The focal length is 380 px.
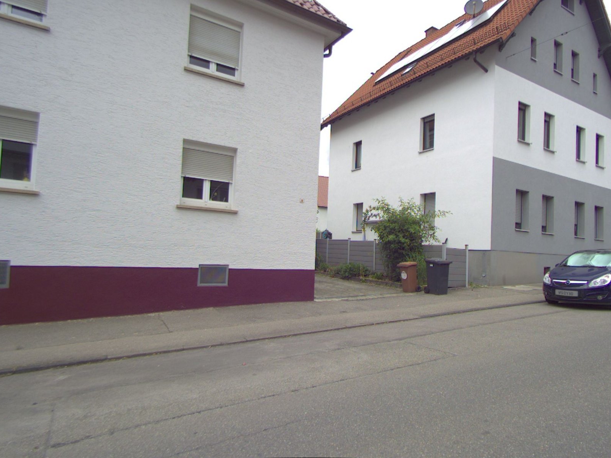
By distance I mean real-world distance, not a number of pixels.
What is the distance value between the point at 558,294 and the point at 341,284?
238 inches

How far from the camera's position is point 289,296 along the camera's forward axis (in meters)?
9.38

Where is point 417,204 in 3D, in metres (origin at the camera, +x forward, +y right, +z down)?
(13.44, 4.00, -0.83)

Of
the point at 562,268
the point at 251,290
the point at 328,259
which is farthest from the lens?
the point at 328,259

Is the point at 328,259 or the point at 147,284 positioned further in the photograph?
the point at 328,259

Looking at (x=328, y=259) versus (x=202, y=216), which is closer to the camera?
(x=202, y=216)

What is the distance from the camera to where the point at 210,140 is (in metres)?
8.42

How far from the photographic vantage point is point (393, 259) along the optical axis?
1338cm

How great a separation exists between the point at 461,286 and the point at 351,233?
336 inches

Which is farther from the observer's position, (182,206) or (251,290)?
(251,290)

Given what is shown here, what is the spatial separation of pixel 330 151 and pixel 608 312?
1633 cm

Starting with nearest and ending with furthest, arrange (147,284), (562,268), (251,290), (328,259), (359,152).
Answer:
(147,284) → (251,290) → (562,268) → (328,259) → (359,152)

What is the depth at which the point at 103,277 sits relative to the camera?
732cm

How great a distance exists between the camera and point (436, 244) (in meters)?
12.4

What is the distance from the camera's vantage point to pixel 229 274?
860 centimetres

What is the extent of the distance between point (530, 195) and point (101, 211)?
14678mm

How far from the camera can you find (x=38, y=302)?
268 inches

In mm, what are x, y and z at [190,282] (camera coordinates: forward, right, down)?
(8201, -2493, 1119)

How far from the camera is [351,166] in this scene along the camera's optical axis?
66.9 ft

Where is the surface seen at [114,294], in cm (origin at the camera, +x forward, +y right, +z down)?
(746, -376, 124)

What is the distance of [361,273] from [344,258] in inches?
75.0

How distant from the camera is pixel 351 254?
16450 mm

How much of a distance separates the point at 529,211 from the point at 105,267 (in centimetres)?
1460
